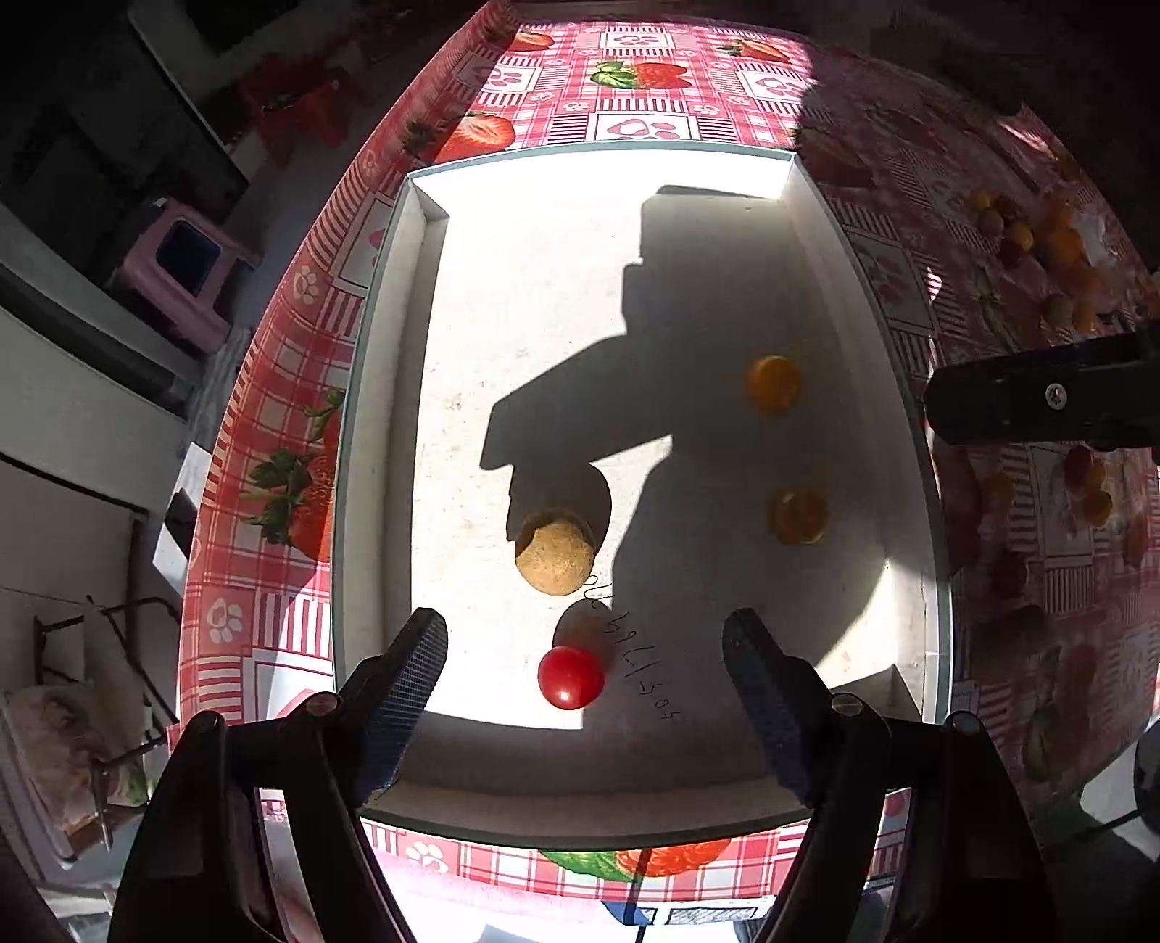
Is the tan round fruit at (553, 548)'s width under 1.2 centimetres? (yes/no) no
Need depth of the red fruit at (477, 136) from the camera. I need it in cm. 23.6 centimetres
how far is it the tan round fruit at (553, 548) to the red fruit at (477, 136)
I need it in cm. 29.6 centimetres
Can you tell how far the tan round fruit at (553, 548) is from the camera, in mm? 141 millimetres
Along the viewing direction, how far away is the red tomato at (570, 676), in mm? 132 millimetres
